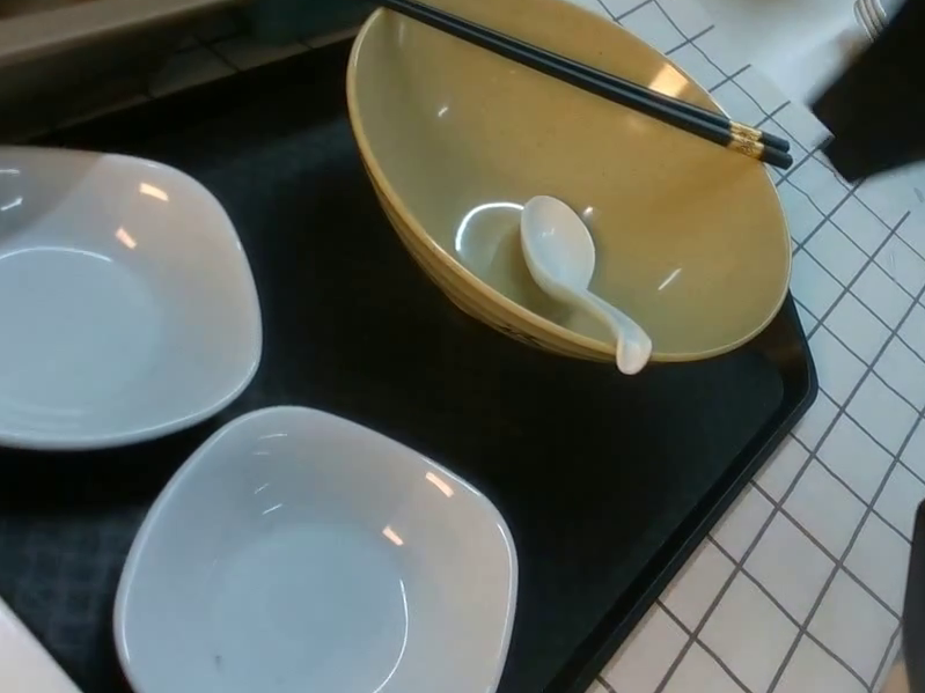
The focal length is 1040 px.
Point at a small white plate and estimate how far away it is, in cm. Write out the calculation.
Pixel: (320, 584)
Edges: (127, 560), (515, 560)
Apparent size = 515 - 127 = 388 px
Actual size ≈ 13.3 cm
Depth = focal length * actual size / apparent size = 1040 * 13.3 / 388 = 35.6 cm
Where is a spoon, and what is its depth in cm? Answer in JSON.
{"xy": [551, 229], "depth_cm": 54.3}
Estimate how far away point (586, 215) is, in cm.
57.0
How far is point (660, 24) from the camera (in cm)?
77.1
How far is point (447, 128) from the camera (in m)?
0.524
